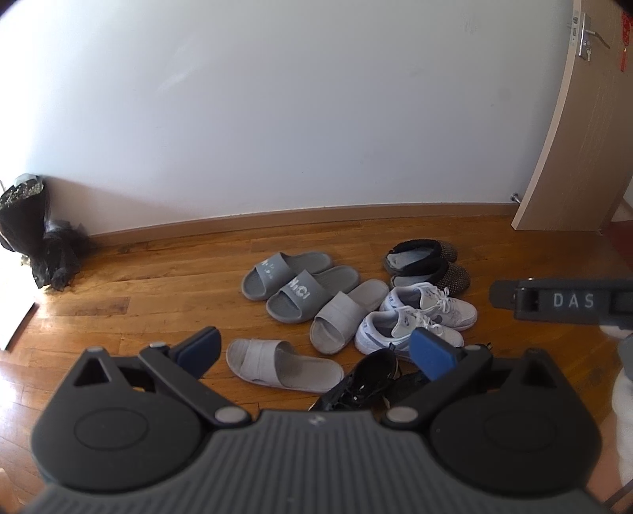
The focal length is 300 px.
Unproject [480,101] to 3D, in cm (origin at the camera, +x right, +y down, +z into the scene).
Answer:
(47.3, -47.5, 68.7)

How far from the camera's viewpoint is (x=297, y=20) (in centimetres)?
51.1

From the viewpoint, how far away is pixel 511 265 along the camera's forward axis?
824 millimetres

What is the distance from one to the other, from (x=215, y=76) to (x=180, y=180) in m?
0.309

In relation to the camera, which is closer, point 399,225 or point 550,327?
point 550,327

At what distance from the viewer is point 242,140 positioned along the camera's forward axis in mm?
707

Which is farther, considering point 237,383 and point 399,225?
point 399,225

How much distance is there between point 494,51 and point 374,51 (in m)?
0.379

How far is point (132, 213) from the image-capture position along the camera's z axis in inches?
30.74

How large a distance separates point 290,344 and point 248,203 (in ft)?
1.484

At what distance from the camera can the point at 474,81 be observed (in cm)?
64.4

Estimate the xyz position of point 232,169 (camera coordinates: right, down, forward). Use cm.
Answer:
(-24.1, -25.2, 75.7)

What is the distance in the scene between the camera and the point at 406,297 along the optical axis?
63.9 cm

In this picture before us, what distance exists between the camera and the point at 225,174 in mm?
764

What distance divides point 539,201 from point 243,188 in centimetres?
101.3

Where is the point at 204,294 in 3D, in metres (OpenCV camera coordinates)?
(-0.291, 0.084, 0.696)

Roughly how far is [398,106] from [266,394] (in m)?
0.779

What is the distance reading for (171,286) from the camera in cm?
70.9

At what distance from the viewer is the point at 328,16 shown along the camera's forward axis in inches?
20.08

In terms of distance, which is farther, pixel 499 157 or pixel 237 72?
pixel 499 157

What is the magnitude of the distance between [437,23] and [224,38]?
20.98 inches
